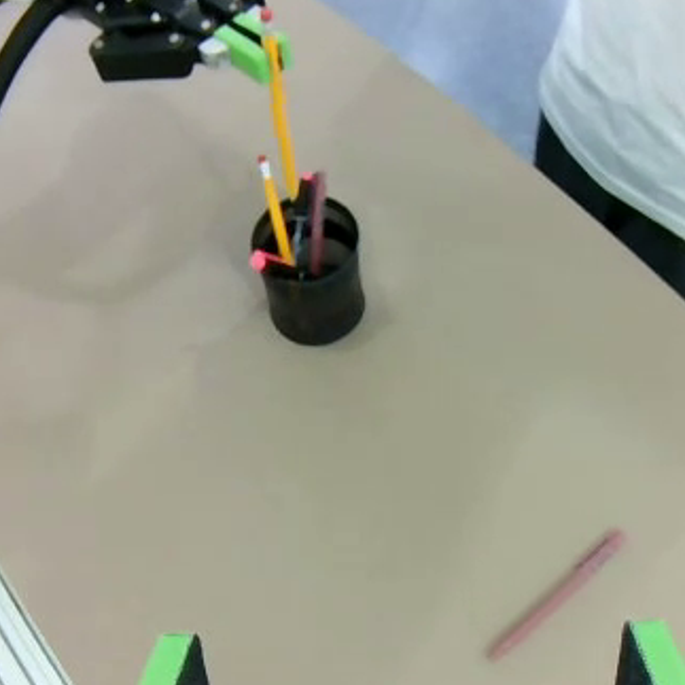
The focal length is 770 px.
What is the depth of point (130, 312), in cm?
65.6
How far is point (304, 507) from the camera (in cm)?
59.0
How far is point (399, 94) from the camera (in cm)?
74.5
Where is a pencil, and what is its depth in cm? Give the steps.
Position in the image: (609, 546)
Endpoints: (492, 659), (621, 533)
Size in the image = √((621 − 492)² + (659 − 533)²) = 180 px
True size ≈ 13.9 cm
Depth = focal length × true size / size in the image = 770 × 13.9 / 180 = 59.5 cm
